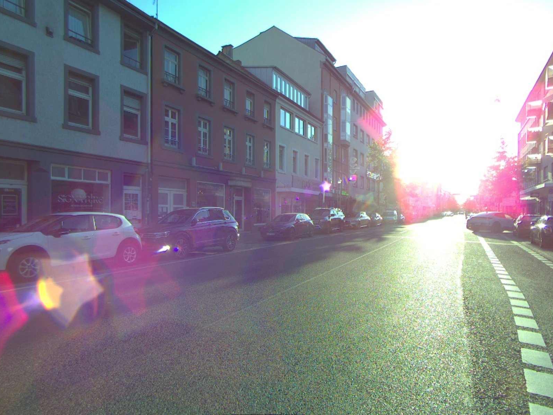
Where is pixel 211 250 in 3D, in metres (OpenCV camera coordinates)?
(-2.47, 1.55, 12.77)

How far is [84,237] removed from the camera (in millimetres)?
8203

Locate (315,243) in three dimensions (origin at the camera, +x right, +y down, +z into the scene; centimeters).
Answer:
(168, 149, 1470)

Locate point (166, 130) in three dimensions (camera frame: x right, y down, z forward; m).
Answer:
(-5.45, -3.67, 16.60)

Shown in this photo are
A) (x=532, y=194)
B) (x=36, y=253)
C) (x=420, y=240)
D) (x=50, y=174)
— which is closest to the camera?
(x=36, y=253)

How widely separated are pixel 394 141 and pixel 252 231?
2473 centimetres

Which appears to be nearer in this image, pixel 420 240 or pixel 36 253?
pixel 36 253

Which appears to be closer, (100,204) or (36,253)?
(36,253)

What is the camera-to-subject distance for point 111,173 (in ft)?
44.8

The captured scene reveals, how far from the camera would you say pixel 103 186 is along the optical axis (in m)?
13.8

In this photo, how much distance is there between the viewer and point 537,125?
4158cm

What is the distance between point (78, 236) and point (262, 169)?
16956 mm

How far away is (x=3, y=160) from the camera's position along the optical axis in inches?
425

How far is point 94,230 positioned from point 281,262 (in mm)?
4973

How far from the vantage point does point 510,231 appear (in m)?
24.5

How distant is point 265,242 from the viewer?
50.5 ft

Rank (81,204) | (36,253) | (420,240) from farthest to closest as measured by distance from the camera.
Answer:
(420,240) > (81,204) > (36,253)

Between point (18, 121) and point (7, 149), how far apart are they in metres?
0.98

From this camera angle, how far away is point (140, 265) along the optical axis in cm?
891

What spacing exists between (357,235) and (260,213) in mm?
8710

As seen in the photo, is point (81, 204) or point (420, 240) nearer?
point (81, 204)

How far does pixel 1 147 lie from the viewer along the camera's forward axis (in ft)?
33.6

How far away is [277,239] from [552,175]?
107ft
